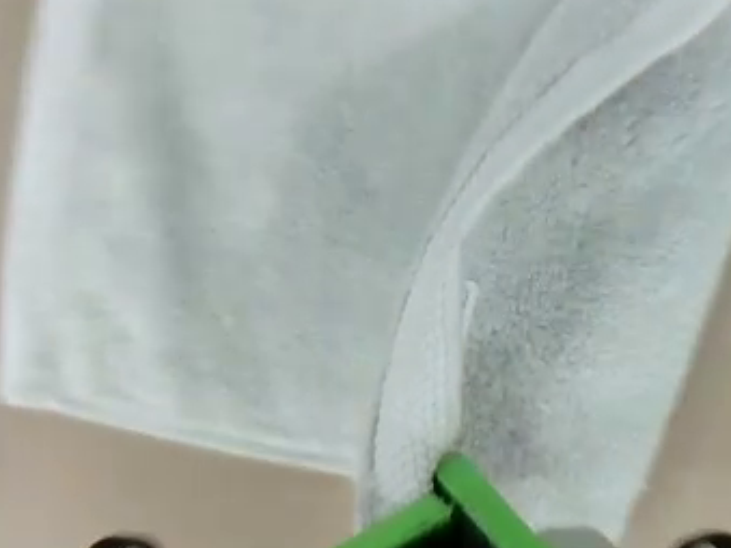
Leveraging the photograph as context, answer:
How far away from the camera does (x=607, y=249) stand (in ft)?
0.677

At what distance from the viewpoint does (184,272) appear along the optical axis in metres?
0.229

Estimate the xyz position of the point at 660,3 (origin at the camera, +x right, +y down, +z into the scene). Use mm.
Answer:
(77, -72, 188)

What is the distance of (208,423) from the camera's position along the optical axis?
23.8 cm

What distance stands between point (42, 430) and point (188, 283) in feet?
0.245

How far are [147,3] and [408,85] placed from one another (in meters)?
0.080

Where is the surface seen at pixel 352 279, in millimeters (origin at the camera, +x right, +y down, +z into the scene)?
(-4, 2, 226)

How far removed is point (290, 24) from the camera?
0.212 m

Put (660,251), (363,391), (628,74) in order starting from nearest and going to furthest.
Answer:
1. (628,74)
2. (660,251)
3. (363,391)

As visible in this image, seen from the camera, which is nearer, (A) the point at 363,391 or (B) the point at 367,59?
(B) the point at 367,59

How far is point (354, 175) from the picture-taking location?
0.722ft

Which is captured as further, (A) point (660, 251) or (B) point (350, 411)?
(B) point (350, 411)

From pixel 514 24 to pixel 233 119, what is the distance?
83 mm

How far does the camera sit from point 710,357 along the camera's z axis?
225 mm

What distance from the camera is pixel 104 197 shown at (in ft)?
0.739

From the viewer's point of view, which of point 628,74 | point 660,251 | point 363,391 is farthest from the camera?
point 363,391

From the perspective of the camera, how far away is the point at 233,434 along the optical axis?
0.783 feet

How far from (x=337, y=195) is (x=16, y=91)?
0.105 meters

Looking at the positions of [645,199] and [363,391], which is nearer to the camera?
[645,199]

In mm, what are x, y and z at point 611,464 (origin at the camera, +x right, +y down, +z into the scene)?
(75, 59, 227)

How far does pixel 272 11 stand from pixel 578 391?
0.455 ft

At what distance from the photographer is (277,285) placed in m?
0.228

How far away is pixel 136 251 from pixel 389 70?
0.298 feet
